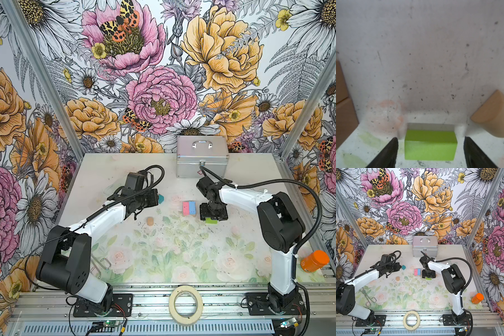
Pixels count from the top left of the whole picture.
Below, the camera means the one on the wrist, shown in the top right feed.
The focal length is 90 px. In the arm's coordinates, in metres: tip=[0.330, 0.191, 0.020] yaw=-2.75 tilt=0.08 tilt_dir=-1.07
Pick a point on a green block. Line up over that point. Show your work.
Green block: pixel (430, 148)
Spot straight below the gripper: (430, 143)
Error right in the picture ≈ 0.001 m
Error up in the picture ≈ 0.000 m
Picture right, in the arm's axes = (cos(yaw), sin(yaw)) = (cos(-2.75), sin(-2.75)) = (-0.924, -0.382)
Picture up, in the arm's axes = (-sin(yaw), cos(yaw)) = (0.382, -0.924)
Move = error right * picture right + error up * picture up = 0.001 * (-0.924, -0.382) + 0.000 * (0.382, -0.924) = (-0.001, 0.000) m
Target = tip + move = (0.330, 0.191) + (-0.001, 0.000) = (0.329, 0.191) m
Distance to move = sqrt((-0.001)^2 + 0.000^2) = 0.001 m
Already lined up (within 0.02 m)? 0.001 < 0.02, so yes
